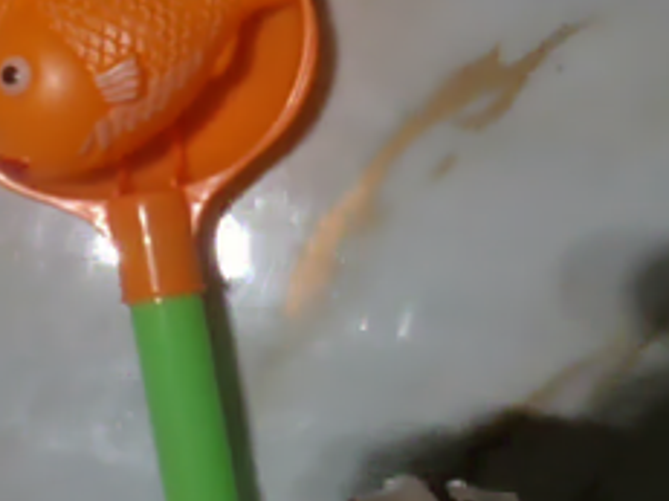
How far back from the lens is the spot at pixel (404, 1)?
Around 361 mm.
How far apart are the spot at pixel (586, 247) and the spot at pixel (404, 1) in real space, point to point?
Around 83 mm.
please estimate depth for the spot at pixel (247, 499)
Around 363 mm.
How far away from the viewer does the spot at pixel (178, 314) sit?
Around 334 mm.
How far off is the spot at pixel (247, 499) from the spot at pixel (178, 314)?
Around 62 mm.
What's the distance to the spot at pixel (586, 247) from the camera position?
Around 360 mm.
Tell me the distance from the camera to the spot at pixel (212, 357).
Around 363 mm.
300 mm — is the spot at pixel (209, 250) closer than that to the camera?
No.
